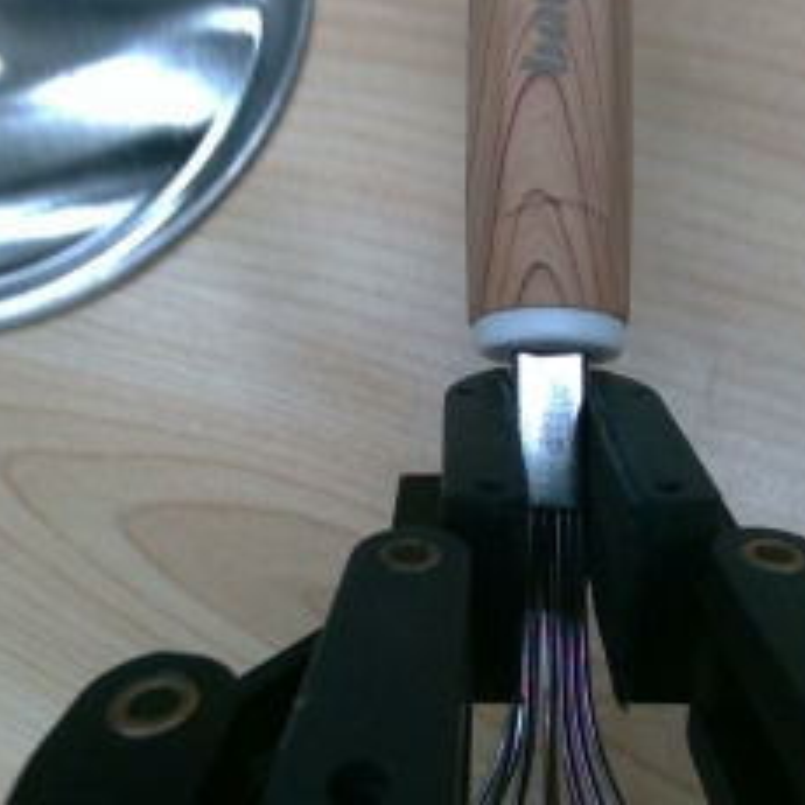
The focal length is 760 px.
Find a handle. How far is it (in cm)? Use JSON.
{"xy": [547, 8], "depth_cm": 9.3}
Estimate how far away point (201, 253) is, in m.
0.153
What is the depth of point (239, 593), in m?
0.135
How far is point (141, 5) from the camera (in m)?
0.162
